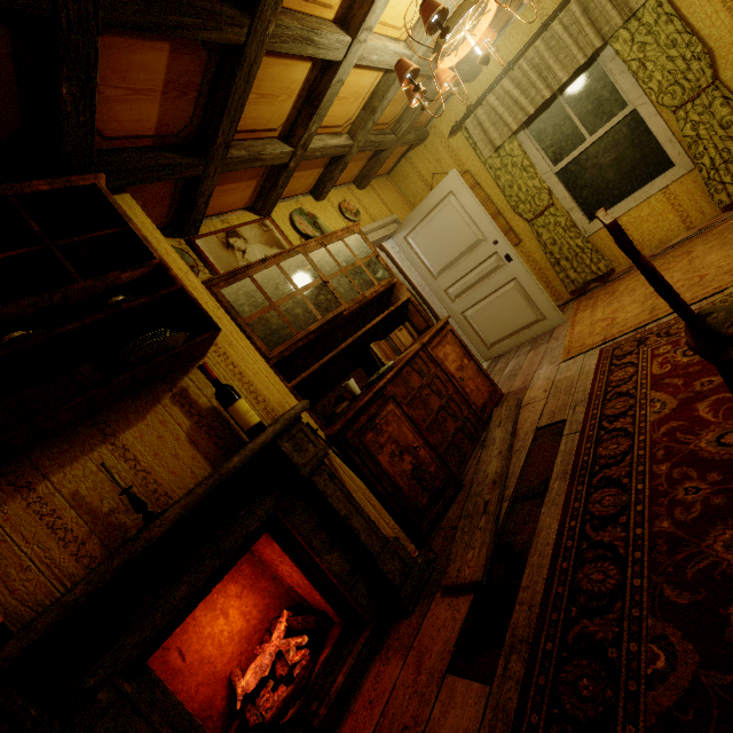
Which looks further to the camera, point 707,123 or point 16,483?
point 707,123

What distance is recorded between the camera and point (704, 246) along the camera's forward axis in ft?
11.0

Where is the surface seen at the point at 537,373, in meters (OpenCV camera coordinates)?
(1.63, 0.07, 3.48)

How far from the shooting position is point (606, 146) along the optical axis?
392cm

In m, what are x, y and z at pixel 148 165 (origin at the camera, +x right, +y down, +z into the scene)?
(-1.24, -1.15, 2.09)

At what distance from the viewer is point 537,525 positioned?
73.1 inches

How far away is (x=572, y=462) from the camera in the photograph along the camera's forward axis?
2088 mm

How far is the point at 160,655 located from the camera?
1830 mm

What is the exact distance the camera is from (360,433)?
240 cm

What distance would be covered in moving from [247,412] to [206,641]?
125 centimetres

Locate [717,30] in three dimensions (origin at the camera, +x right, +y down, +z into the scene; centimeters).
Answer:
(298, -285, 311)

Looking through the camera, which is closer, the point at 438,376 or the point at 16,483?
the point at 16,483

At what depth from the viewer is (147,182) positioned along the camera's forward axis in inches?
86.1

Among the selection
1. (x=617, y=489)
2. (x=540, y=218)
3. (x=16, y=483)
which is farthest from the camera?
(x=540, y=218)

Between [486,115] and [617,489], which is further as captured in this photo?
[486,115]

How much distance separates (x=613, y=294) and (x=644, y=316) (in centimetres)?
103

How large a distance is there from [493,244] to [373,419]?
9.01 ft

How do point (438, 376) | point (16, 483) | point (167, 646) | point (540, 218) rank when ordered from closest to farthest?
point (16, 483) → point (167, 646) → point (438, 376) → point (540, 218)

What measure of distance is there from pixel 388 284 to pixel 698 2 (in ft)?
11.4

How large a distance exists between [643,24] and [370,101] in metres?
2.50

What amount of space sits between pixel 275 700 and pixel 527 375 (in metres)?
3.15

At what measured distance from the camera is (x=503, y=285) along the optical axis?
4285 millimetres

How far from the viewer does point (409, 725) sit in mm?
1423
